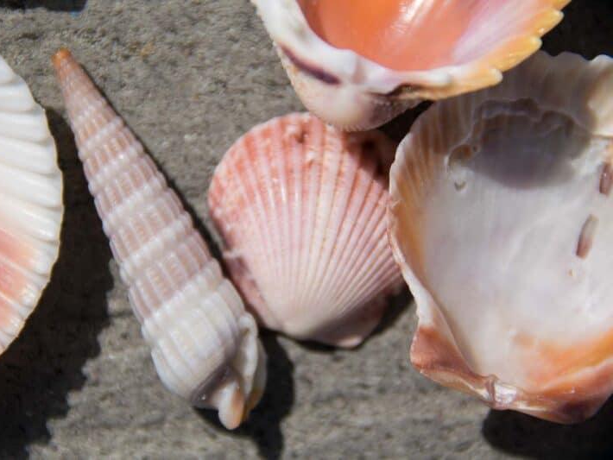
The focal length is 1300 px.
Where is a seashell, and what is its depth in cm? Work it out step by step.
Position in the image: (164, 261)
Opposite edges: (58, 52), (242, 419)
Span in the image = √((242 - 58)² + (419 - 52)²) = 411 px
Actual span ≈ 4.5 cm
Depth = focal length × actual span / span in the image = 1300 × 4.5 / 411 = 14.2 cm
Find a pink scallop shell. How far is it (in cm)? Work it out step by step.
Position in the image: (308, 226)
Opposite edges: (281, 117), (338, 345)
Span in the image = √((338 - 281)² + (345 - 117)²) = 235 px
Actual span ≈ 2.6 cm
Depth = focal length × actual span / span in the image = 1300 × 2.6 / 235 = 14.4 cm
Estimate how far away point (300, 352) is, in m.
0.153
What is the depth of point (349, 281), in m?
0.145
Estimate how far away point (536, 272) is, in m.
0.141
